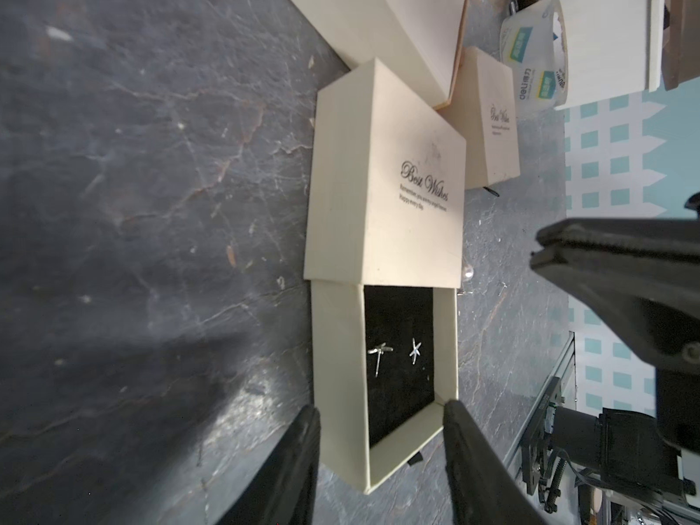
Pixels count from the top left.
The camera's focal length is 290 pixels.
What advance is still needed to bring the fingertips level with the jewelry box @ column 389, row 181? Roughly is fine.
5 centimeters
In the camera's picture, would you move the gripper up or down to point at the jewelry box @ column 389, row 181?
up
